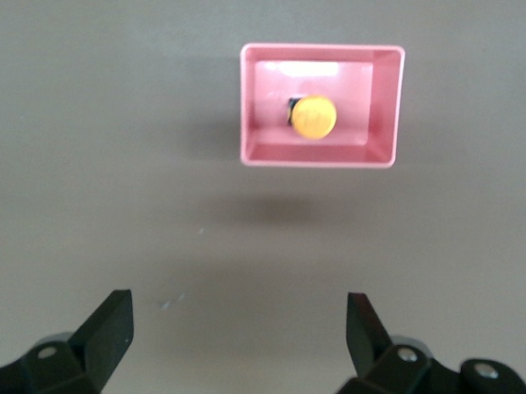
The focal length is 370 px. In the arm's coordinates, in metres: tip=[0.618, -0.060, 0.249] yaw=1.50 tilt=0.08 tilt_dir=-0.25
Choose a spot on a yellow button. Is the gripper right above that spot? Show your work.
Yellow button: pixel (314, 111)
Spot straight below the gripper: (258, 178)
Gap right in the picture ≈ 0.052 m
Gap up in the picture ≈ 0.077 m
Picture right, in the arm's axes = (cos(yaw), sin(yaw)) = (cos(1.50), sin(1.50)) = (0.071, 0.997)
Picture up, in the arm's axes = (-sin(yaw), cos(yaw)) = (-0.997, 0.071)
Move = gap right × picture right + gap up × picture up = 0.052 × (0.071, 0.997) + 0.077 × (-0.997, 0.071) = (-0.073, 0.057) m
Target = tip + move = (0.618, -0.060) + (-0.073, 0.057) = (0.545, -0.003) m
Distance to move = √((-0.073)² + 0.057²) = 0.093 m
Lined up (within 0.02 m)? 0.093 ≥ 0.02, so no
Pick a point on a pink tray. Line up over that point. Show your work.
Pink tray: pixel (357, 77)
Spot straight below the gripper: (258, 178)
Gap right in the picture ≈ 0.107 m
Gap up in the picture ≈ 0.110 m
Picture right, in the arm's axes = (cos(yaw), sin(yaw)) = (cos(1.50), sin(1.50)) = (0.071, 0.997)
Picture up, in the arm's axes = (-sin(yaw), cos(yaw)) = (-0.997, 0.071)
Move = gap right × picture right + gap up × picture up = 0.107 × (0.071, 0.997) + 0.110 × (-0.997, 0.071) = (-0.102, 0.114) m
Target = tip + move = (0.618, -0.060) + (-0.102, 0.114) = (0.516, 0.054) m
Distance to move = √((-0.102)² + 0.114²) = 0.153 m
Already lined up (within 0.02 m)? 0.153 ≥ 0.02, so no
